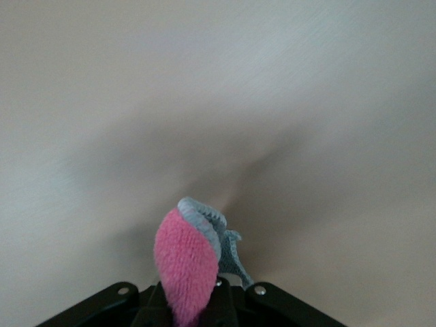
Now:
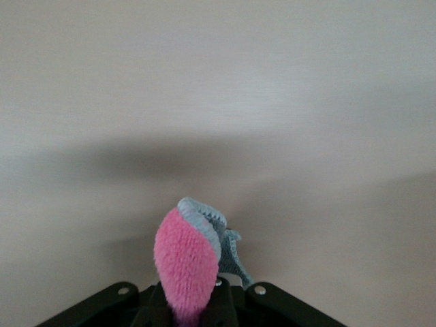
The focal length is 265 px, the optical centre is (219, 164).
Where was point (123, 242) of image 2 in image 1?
[317, 149]
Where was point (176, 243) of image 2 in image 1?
moved
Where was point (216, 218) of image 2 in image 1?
moved
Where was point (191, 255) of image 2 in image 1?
moved
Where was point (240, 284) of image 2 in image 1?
on the gripper
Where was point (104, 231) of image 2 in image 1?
[294, 144]
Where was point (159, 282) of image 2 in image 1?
on the gripper
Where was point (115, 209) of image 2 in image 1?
[300, 115]
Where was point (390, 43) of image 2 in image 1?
out of view
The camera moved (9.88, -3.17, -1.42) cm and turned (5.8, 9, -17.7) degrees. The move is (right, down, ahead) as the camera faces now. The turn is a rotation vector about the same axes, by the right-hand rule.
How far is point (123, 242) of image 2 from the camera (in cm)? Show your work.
In image 1: (317, 149)
Lens distortion: small
Corrected for the turn = (317, 149) rotated by (-5.8, -9, 17.7) degrees = (269, 199)
Disparity in x = 269 − 123 = 146 px
Pixels from centre = 269 − 219 = 50 px
Depth = (focal length × move right − pixels from centre × move ahead) / disparity = (265 × 9.88 − 50 × (-1.42)) / 146 = (2618.2 − (-71)) / 146 = 2689.2 / 146 = 18.4 cm
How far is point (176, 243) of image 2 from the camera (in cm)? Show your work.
In image 1: it moved, so can't triangulate
Depth ≈ 9.7 cm
